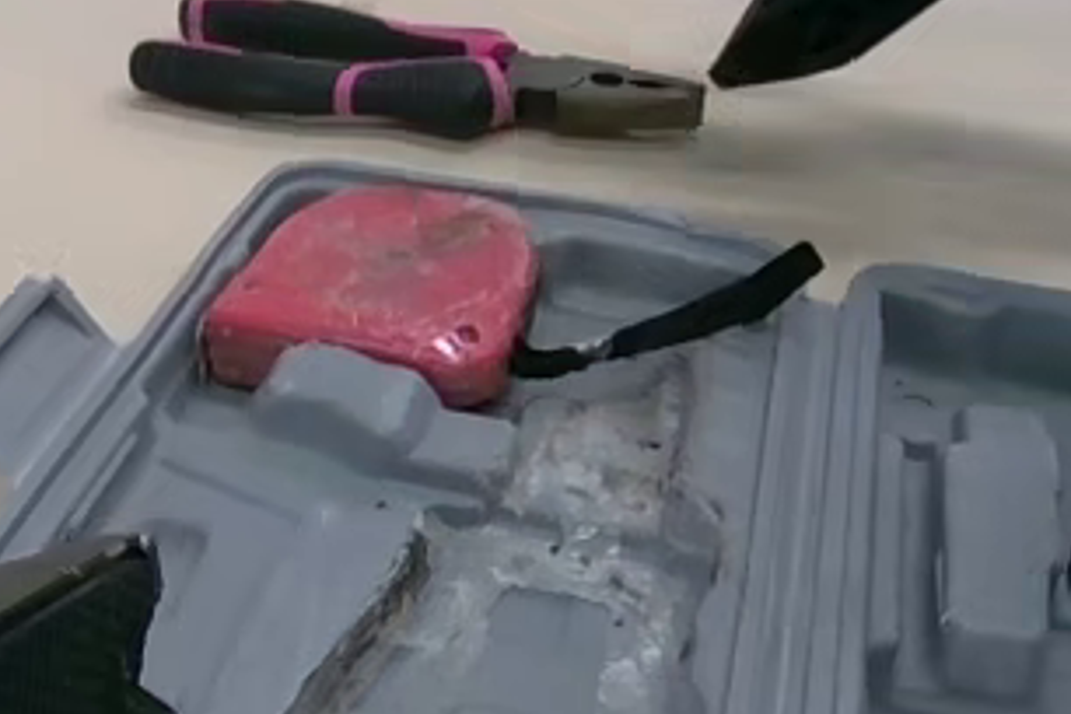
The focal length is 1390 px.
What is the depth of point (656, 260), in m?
0.30
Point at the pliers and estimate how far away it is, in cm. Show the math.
Pixel: (264, 57)
Edges: (143, 42), (703, 106)
Size in pixels = sqrt((703 - 143)**2 + (106 - 42)**2) = 564 px
Real size ~ 15.1 cm
Depth = focal length * real size / size in pixels = 1390 * 15.1 / 564 = 37.2 cm
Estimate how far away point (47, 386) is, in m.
0.24
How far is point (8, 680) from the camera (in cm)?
7.4
